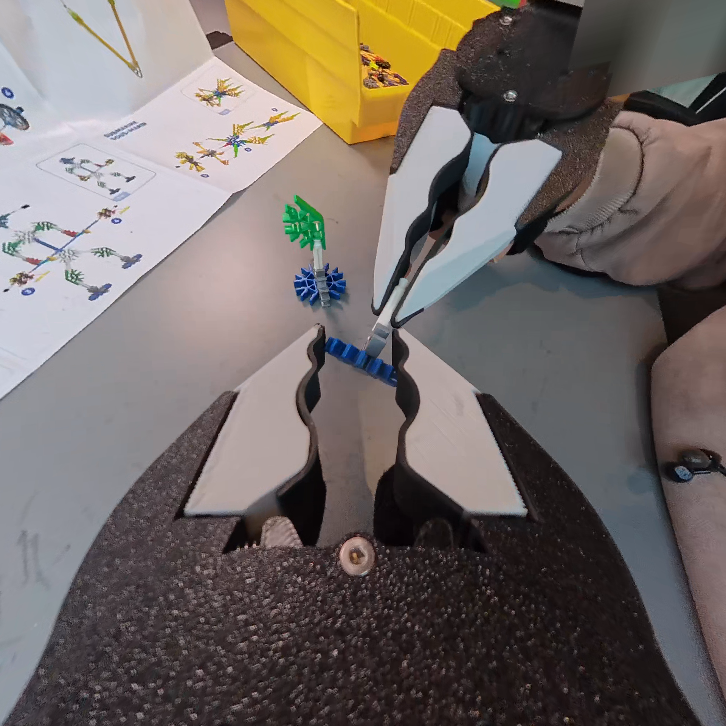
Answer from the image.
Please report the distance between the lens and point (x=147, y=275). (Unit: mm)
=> about 210 millimetres
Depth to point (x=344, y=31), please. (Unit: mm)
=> about 260 millimetres
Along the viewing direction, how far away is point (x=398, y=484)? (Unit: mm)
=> about 77 millimetres
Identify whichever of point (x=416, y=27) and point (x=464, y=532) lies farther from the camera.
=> point (x=416, y=27)
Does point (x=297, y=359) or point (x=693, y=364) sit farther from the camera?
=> point (x=693, y=364)
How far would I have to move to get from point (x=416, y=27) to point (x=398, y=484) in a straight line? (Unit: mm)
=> about 572 millimetres
